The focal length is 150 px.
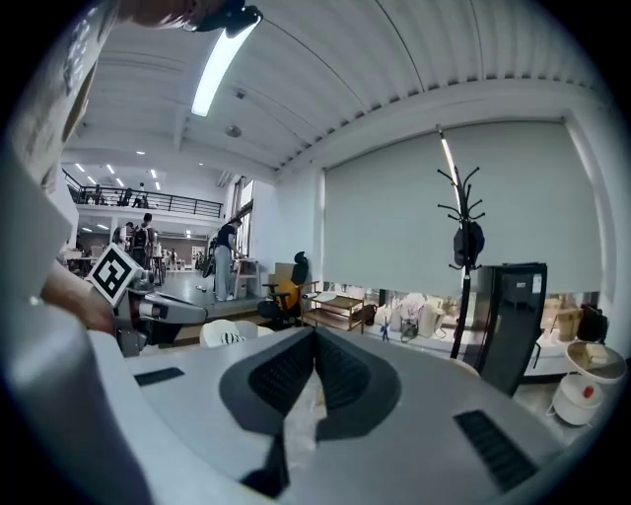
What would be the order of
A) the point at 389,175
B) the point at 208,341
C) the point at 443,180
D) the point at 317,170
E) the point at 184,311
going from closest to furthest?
the point at 184,311
the point at 208,341
the point at 443,180
the point at 389,175
the point at 317,170

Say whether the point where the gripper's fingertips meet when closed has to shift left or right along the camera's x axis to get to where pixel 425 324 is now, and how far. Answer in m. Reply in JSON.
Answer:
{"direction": "right", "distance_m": 1.032}

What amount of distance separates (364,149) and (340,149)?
354 mm

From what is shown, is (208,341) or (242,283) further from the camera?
(242,283)

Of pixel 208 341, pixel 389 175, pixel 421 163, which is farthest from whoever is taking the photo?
pixel 389 175

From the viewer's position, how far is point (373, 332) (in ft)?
4.817

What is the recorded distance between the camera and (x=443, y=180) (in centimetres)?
121.2

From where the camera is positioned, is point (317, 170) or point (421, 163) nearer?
point (421, 163)

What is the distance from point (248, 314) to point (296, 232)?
173.9cm

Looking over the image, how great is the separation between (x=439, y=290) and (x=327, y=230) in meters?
1.696

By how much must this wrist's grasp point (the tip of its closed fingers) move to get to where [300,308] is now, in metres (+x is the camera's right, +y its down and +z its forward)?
(-0.209, 0.679, 1.819)

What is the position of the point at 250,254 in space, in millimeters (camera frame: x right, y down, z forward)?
(-1829, 33, 3966)

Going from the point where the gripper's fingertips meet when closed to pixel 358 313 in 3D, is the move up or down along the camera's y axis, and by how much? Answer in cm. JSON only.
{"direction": "down", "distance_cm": 64.3}

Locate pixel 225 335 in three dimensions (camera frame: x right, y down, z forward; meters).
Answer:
(-0.837, 0.756, 1.144)

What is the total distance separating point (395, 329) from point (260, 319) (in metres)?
2.085

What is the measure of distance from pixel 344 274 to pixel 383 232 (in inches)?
30.73

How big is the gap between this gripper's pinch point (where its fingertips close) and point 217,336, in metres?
1.474

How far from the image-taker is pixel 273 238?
3106 millimetres

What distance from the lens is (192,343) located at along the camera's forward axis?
1.392m

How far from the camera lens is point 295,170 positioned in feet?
8.719

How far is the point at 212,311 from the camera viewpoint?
2.076 metres

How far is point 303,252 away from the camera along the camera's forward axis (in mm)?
2157

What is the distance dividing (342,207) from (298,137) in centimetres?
138.0

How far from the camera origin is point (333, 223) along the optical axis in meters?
2.247

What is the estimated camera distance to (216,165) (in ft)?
7.152

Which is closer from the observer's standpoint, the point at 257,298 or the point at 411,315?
the point at 411,315

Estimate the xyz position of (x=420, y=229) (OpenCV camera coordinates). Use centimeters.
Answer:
(112.2, -26.4, 140.2)
